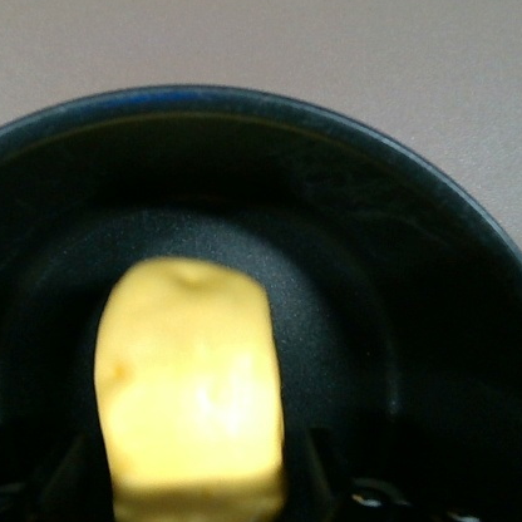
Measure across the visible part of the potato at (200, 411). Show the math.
Actual size ≈ 5.1 cm
Endpoints: (99, 419), (281, 406)
Size in pixels = √((281 − 99)² + (419 − 406)²) = 182 px
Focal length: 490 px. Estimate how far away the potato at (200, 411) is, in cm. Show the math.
Depth = focal length × actual size ÷ size in pixels = 490 × 5.1 ÷ 182 = 13.7 cm
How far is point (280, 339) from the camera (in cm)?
18.3
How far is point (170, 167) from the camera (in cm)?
14.1
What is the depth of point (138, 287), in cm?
14.2
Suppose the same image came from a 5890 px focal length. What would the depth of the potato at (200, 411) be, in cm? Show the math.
Depth = focal length × actual size ÷ size in pixels = 5890 × 5.1 ÷ 182 = 165.0 cm
